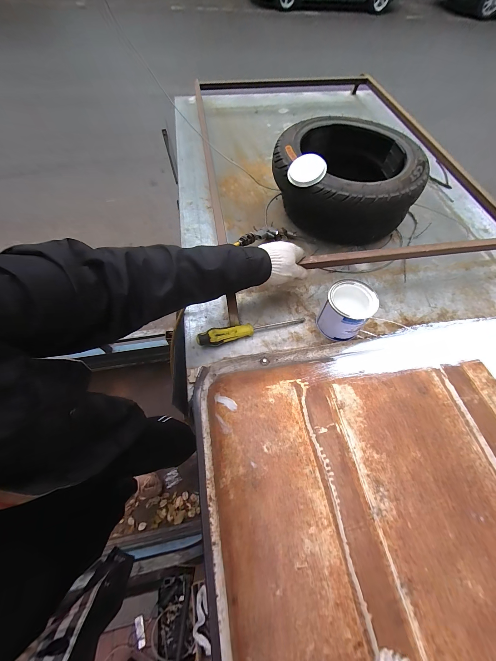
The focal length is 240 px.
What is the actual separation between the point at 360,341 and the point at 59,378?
0.492m

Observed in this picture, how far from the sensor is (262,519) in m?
0.316

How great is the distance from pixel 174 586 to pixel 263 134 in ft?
7.448

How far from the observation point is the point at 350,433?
1.187ft

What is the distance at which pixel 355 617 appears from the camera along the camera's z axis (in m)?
0.270

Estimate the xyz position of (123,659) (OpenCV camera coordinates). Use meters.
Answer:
(-0.641, 1.696, 1.263)

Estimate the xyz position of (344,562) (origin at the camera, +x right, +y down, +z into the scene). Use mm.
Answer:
(115, 276, 291)

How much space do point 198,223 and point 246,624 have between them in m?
0.752

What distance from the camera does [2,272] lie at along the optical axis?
0.198 metres

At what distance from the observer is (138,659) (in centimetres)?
126.3

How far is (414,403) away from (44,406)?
1.528 ft

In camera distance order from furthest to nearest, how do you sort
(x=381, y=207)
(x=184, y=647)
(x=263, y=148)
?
(x=184, y=647)
(x=263, y=148)
(x=381, y=207)

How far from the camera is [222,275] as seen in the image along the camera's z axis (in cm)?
37.8

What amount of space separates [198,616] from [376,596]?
5.111 feet

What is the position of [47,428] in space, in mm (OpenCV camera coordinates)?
(-165, 81, 202)

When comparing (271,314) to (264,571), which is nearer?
(264,571)

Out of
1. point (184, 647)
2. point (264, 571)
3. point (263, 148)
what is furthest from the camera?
point (184, 647)

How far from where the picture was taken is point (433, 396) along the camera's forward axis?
1.274ft

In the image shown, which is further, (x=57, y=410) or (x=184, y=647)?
(x=184, y=647)

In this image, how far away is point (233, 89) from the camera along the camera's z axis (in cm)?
94.3

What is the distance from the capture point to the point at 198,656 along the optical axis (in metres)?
1.236

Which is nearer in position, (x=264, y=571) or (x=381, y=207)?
(x=264, y=571)

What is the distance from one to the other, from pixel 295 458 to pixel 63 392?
0.294 metres
